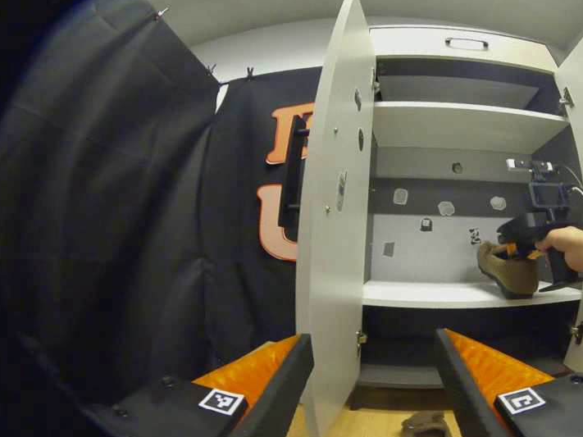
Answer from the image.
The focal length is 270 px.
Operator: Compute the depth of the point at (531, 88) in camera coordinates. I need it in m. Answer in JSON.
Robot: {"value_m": 0.412}
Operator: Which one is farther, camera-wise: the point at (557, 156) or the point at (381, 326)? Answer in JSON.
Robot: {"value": "point at (381, 326)"}
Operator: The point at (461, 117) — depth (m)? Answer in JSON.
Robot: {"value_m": 0.473}
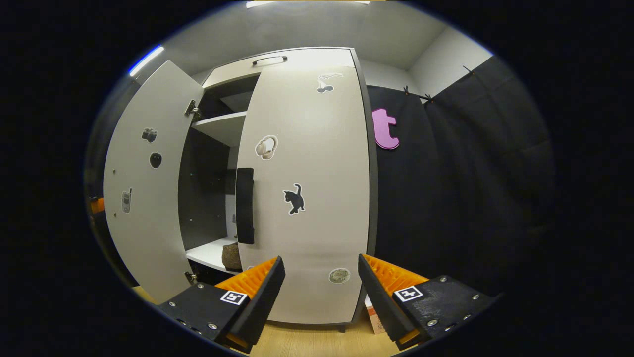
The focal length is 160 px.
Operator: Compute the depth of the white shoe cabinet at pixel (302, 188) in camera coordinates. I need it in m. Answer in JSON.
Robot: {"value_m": 0.279}
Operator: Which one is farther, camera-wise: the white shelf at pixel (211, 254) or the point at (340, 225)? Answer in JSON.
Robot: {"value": "white shelf at pixel (211, 254)"}
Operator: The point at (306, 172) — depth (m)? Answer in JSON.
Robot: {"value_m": 0.282}
